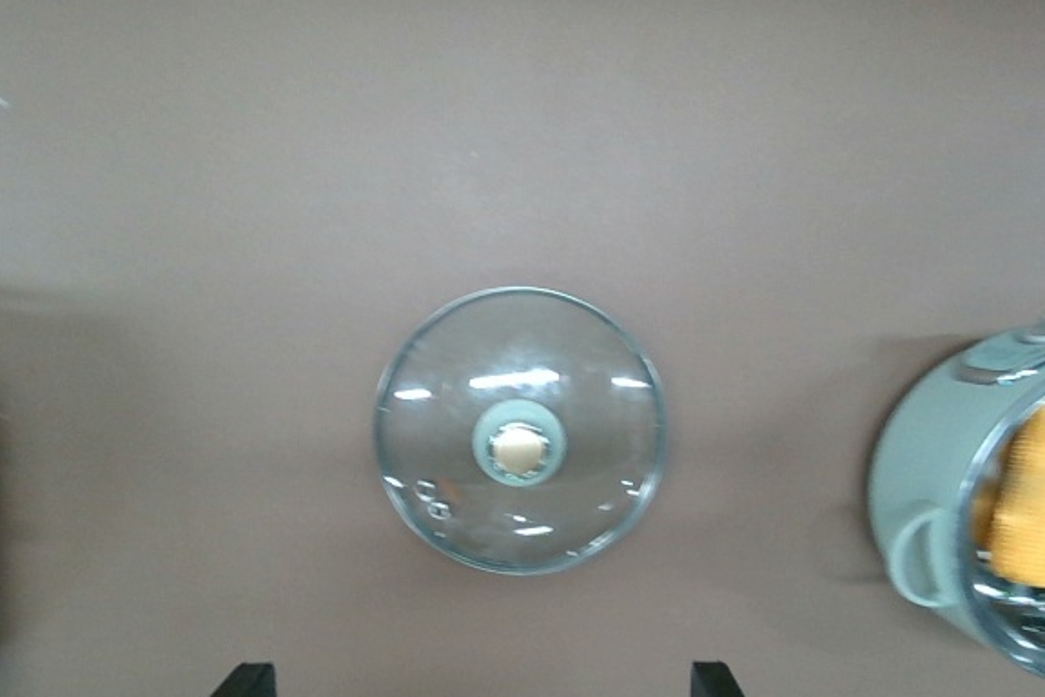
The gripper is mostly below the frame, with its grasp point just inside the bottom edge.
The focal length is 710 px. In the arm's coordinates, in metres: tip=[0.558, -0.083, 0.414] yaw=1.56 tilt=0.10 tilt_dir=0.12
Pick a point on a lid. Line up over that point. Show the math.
Lid: pixel (519, 427)
Spot straight below the gripper: (510, 393)
Error right in the picture ≈ 0.006 m
Error up in the picture ≈ -0.023 m
Picture right, in the arm's axes = (cos(yaw), sin(yaw)) = (cos(1.56), sin(1.56)) = (0.011, 1.000)
Picture up, in the arm's axes = (-sin(yaw), cos(yaw)) = (-1.000, 0.011)
Move = error right × picture right + error up × picture up = 0.006 × (0.011, 1.000) + (-0.023) × (-1.000, 0.011) = (0.023, 0.006) m
Target = tip + move = (0.558, -0.083) + (0.023, 0.006) = (0.581, -0.077) m
Length of the move = √(0.023² + 0.006²) = 0.024 m
Lined up before moving (within 0.02 m)? 0.024 ≥ 0.02, so no
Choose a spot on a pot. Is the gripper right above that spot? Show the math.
Pot: pixel (917, 496)
Spot straight below the gripper: (510, 393)
Error right in the picture ≈ 0.293 m
Error up in the picture ≈ -0.070 m
Picture right, in the arm's axes = (cos(yaw), sin(yaw)) = (cos(1.56), sin(1.56)) = (0.011, 1.000)
Picture up, in the arm's axes = (-sin(yaw), cos(yaw)) = (-1.000, 0.011)
Move = error right × picture right + error up × picture up = 0.293 × (0.011, 1.000) + (-0.070) × (-1.000, 0.011) = (0.073, 0.292) m
Target = tip + move = (0.558, -0.083) + (0.073, 0.292) = (0.631, 0.209) m
Length of the move = √(0.073² + 0.292²) = 0.301 m
Lined up (within 0.02 m)? 0.301 ≥ 0.02, so no
